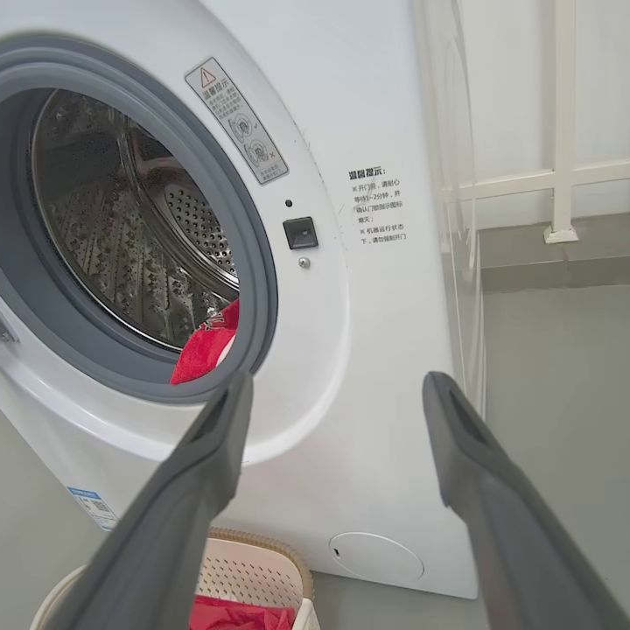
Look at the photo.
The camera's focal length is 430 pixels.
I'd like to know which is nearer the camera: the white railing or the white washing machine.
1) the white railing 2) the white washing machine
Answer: 2)
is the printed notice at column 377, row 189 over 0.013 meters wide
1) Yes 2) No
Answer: 1)
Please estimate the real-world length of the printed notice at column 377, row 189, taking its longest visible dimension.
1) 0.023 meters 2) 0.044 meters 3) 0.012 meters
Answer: 2)
